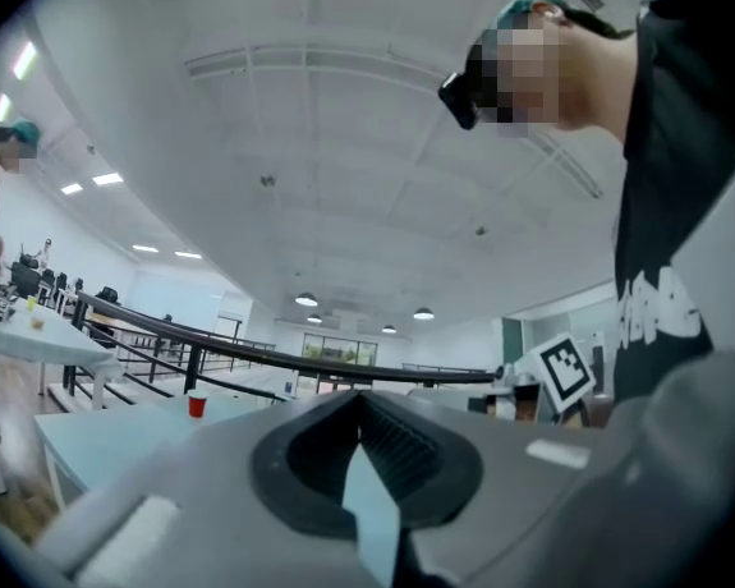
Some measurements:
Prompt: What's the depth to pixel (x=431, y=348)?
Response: ~7.32 m

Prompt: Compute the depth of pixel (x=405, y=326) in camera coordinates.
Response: ~8.13 m

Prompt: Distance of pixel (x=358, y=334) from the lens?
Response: ~8.09 m

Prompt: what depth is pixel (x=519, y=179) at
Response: ~2.50 m

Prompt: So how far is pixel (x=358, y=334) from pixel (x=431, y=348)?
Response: ~3.05 m

